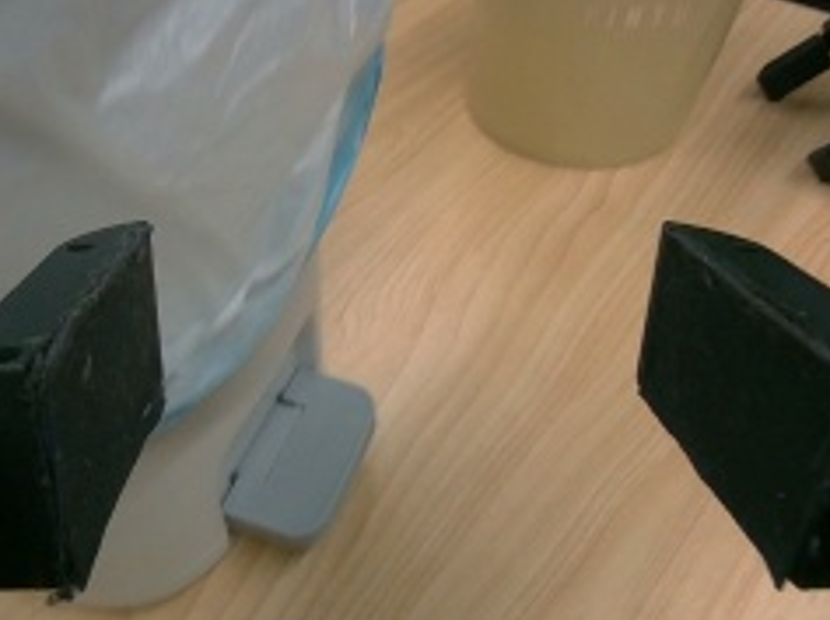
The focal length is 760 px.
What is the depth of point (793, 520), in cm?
7.9
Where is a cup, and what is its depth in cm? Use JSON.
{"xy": [604, 15], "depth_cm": 36.0}
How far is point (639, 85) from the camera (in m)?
0.391
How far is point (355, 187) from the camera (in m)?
0.430
